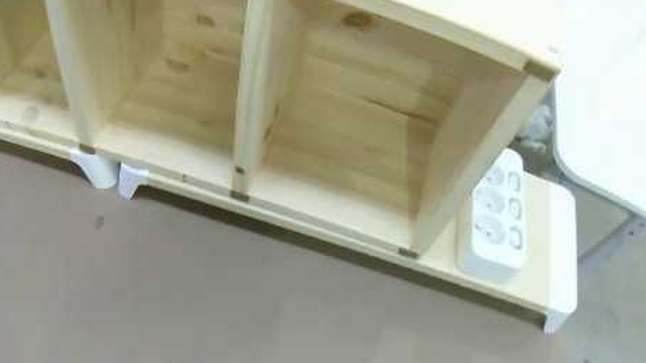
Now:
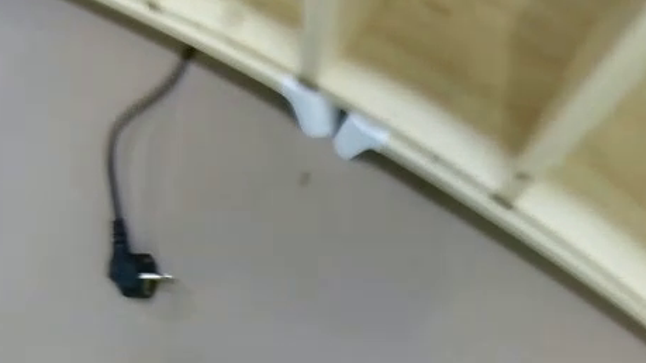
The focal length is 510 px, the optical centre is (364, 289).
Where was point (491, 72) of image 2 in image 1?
[221, 104]
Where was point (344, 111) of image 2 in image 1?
[119, 162]
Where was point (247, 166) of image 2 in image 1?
[58, 221]
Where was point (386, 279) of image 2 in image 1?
[170, 277]
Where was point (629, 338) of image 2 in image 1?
[388, 278]
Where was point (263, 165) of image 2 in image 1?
[70, 217]
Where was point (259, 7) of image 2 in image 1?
[48, 100]
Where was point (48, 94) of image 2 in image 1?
out of view
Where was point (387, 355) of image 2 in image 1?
[181, 332]
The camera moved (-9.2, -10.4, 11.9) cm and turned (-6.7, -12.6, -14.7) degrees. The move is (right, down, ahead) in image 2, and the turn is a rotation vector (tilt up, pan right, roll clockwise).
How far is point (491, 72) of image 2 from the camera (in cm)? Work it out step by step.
Same point in image 1: (221, 104)
Lens distortion: too large to triangulate
Depth by eye ≈ 41.9 cm
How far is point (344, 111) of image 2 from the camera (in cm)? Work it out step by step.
Same point in image 1: (119, 162)
Lens distortion: too large to triangulate
Depth by eye ≈ 43.3 cm
